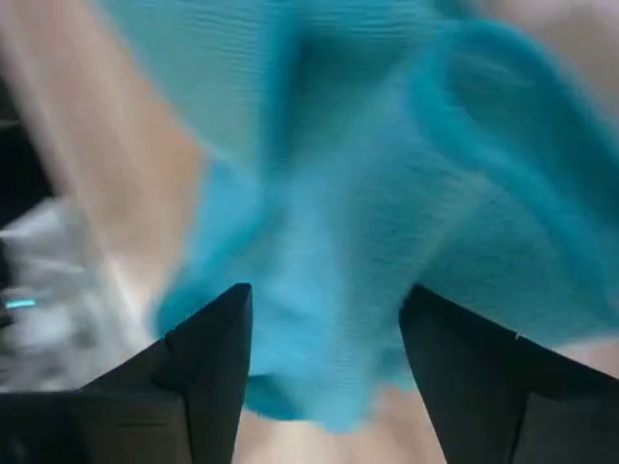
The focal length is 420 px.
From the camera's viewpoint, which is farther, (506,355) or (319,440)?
(319,440)

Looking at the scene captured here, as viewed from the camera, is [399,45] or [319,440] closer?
[399,45]

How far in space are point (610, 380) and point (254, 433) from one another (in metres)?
0.276

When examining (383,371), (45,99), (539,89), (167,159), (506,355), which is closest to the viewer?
(506,355)

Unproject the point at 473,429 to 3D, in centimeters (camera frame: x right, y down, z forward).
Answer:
(2.9, 3.5, 7.4)

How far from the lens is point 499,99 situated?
100 millimetres

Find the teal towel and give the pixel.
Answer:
(314,232)

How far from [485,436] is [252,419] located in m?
0.249

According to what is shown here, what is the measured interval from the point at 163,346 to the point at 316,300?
3.47 inches

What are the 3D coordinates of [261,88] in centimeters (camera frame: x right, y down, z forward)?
(-1.3, -3.8, 11.1)

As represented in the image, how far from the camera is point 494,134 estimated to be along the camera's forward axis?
0.101 meters

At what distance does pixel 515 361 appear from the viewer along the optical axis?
6.7 cm

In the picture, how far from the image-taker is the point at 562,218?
10.1 cm

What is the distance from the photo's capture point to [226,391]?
7.9cm

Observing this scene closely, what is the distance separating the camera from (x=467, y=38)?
96 mm

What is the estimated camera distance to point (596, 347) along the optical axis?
121 mm

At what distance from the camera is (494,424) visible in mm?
68

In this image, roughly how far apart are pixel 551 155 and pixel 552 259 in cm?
2.6
